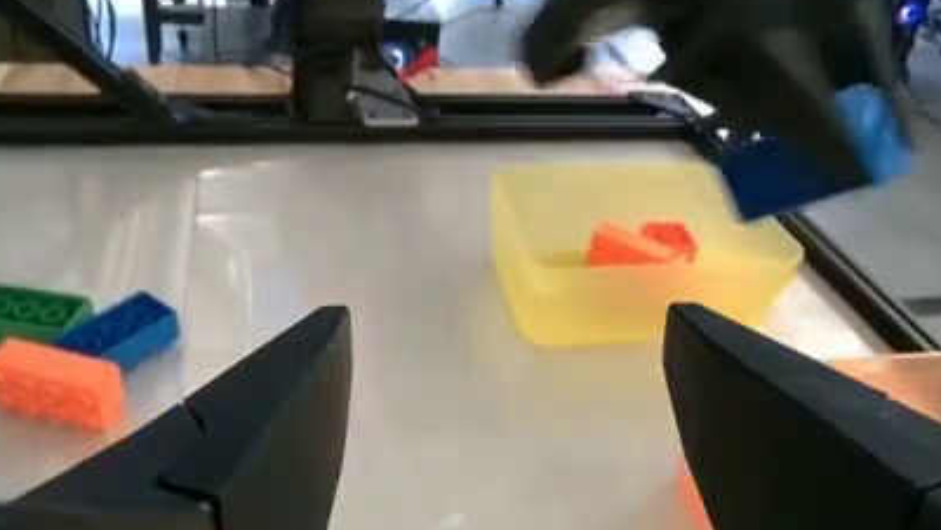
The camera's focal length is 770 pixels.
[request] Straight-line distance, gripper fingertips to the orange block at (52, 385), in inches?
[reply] 13.8
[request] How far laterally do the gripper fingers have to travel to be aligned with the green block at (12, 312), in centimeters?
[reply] 26.3 to the left
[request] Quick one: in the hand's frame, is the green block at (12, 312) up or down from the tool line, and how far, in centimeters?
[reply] 14.9 down
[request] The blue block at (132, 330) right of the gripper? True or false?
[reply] false
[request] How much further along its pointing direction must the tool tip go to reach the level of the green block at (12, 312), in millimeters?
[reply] 290
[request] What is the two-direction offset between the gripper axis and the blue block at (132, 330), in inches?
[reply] 7.5 to the left, 6.2 down
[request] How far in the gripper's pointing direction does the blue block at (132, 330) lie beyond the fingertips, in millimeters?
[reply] 281
